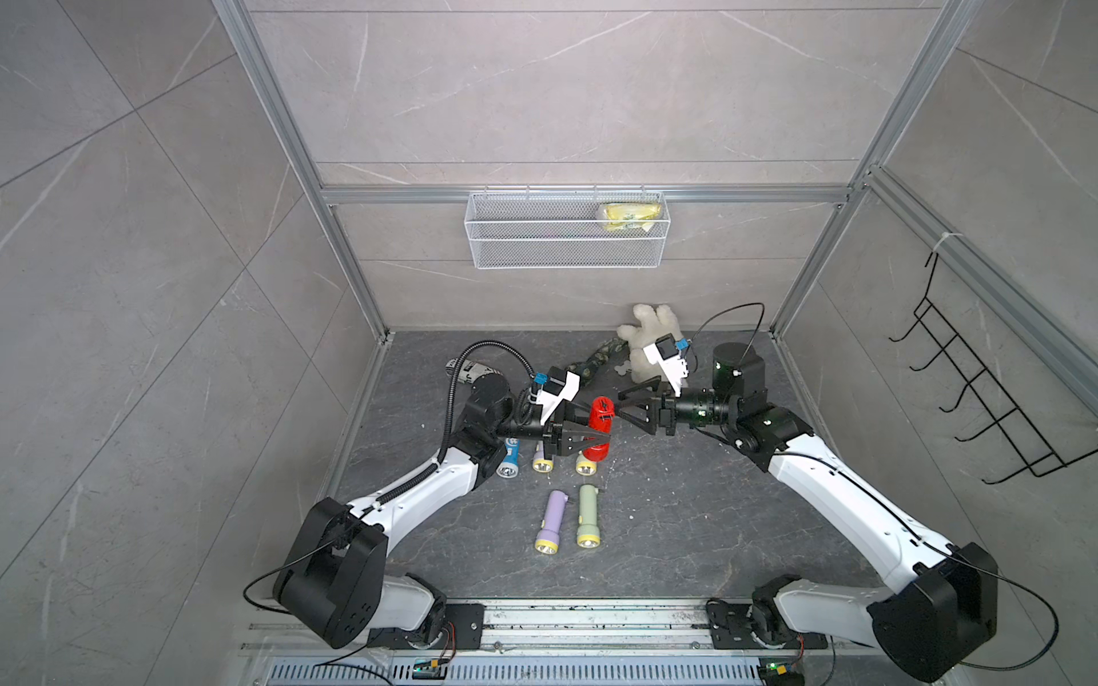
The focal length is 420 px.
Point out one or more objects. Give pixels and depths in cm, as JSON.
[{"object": "lower green flashlight", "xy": [588, 534], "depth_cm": 82.1}, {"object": "lower purple flashlight", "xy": [546, 543], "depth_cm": 81.9}, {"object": "yellow packet in basket", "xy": [618, 217], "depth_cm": 86.8}, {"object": "white wire mesh basket", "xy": [596, 229], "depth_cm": 91.5}]
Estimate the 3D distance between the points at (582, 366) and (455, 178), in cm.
53.8
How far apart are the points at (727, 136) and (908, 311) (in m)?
0.503
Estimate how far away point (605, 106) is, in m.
0.806
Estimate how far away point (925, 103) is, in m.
0.780
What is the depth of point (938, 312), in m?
0.755
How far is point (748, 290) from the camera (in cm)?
116.8
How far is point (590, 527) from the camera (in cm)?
83.5
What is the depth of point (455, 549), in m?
0.844
